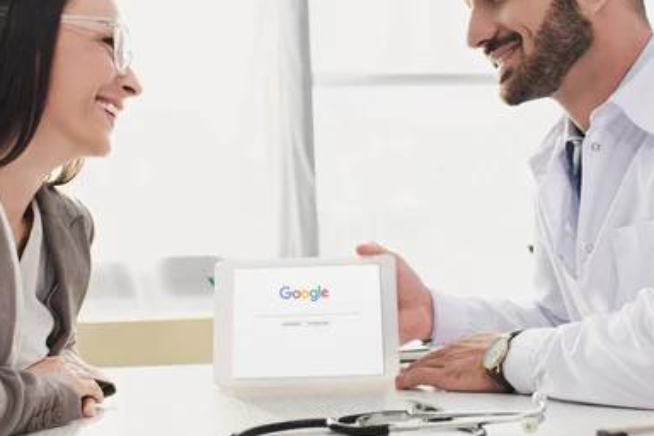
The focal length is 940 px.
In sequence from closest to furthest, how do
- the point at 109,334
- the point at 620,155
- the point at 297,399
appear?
1. the point at 297,399
2. the point at 620,155
3. the point at 109,334

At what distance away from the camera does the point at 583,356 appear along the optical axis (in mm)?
1211

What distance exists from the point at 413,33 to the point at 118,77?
4.62 feet

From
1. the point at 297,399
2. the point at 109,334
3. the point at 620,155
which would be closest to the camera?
the point at 297,399

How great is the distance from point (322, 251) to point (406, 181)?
323 millimetres

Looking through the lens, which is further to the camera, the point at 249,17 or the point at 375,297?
the point at 249,17

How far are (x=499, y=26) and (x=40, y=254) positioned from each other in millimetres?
949

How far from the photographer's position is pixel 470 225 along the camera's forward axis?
2.81 meters

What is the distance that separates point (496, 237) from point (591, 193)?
1.22 metres

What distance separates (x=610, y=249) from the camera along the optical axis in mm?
1534

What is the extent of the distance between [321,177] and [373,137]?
0.66ft

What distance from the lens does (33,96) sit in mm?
1391

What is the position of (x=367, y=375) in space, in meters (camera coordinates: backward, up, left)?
(-1.33, -0.22, -0.06)

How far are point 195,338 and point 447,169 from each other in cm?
90

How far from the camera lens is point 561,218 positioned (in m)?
1.69

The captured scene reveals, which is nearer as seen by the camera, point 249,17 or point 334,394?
point 334,394

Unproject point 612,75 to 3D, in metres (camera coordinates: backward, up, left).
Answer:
(-1.76, 0.27, -0.53)

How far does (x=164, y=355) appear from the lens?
245cm

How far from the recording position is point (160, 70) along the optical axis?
2.67 m

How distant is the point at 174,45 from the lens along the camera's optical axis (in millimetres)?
2675

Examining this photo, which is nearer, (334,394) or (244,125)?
(334,394)

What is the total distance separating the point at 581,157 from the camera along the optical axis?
67.4 inches

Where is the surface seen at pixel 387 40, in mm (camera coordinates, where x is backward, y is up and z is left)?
(-2792, 530, -180)
